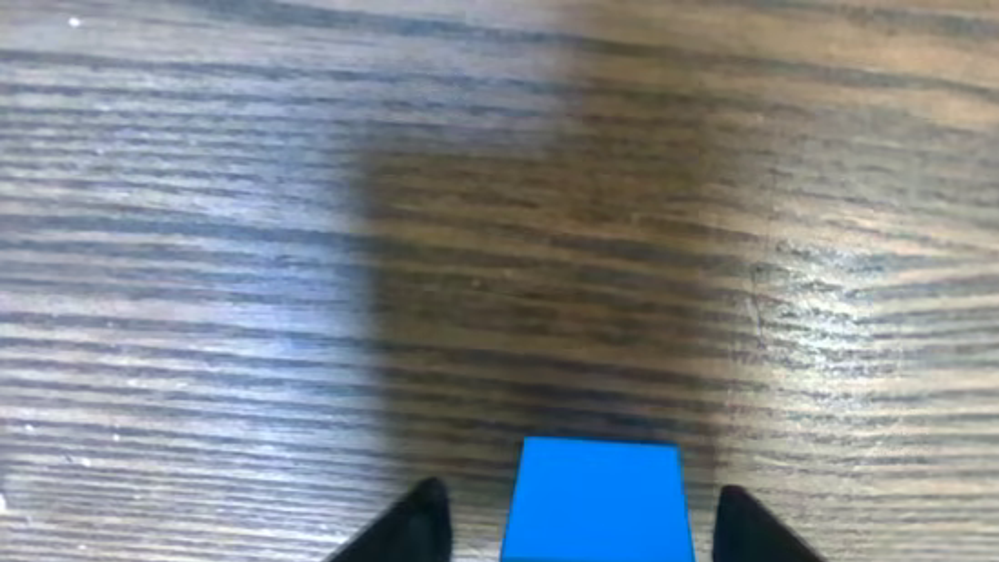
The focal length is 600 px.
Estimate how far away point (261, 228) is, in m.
0.086
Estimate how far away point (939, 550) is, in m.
0.107
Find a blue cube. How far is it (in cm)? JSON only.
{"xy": [595, 548], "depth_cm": 7.7}
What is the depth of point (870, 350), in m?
0.091
